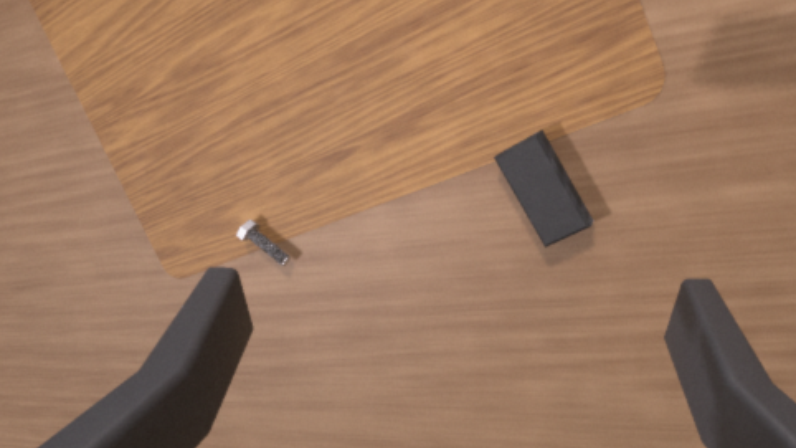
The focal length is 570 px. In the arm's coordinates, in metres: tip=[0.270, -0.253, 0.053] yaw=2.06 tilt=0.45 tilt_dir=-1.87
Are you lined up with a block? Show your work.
Block: pixel (544, 189)
Spot straight below the gripper: (552, 184)
Offset right in the picture ≈ -0.003 m
Offset up in the picture ≈ -0.002 m
Picture right, in the arm's axes = (cos(yaw), sin(yaw)) = (cos(2.06), sin(2.06)) = (-0.470, 0.883)
Picture up, in the arm's axes = (-sin(yaw), cos(yaw)) = (-0.883, -0.470)
Move = offset right × picture right + offset up × picture up = -0.003 × (-0.470, 0.883) + (-0.002) × (-0.883, -0.470) = (0.003, -0.002) m
New position = tip + move = (0.270, -0.253) + (0.003, -0.002) = (0.273, -0.255) m
Length of the move = √(0.003² + (-0.002)²) = 0.004 m
Lined up (within 0.02 m)? 0.004 < 0.02, so yes
